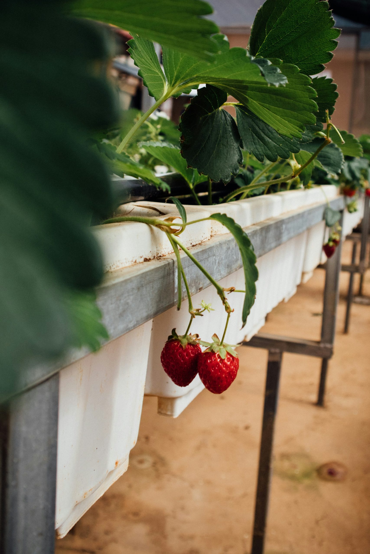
Check the length of the green strawberry leaf at column 239, row 83. In m, please. Leave out the unit.
Answer:
0.151
check: width of the pair of hanging strawberry < 0.03m?
Answer:
No
Can you see whether the pair of hanging strawberry or the green strawberry leaf at column 239, row 83 is farther from the camera?
Answer:
pair of hanging strawberry
